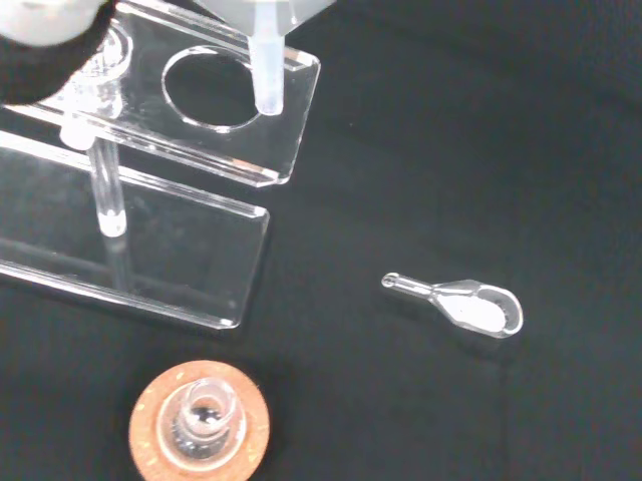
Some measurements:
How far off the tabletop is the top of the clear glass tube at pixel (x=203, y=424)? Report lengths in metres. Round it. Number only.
0.05
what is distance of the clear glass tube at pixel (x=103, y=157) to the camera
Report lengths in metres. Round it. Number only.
0.34
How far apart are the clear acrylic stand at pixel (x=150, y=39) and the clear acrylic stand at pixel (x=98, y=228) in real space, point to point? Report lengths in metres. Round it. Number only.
0.19
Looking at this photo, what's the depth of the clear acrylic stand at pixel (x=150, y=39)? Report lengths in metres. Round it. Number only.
0.27
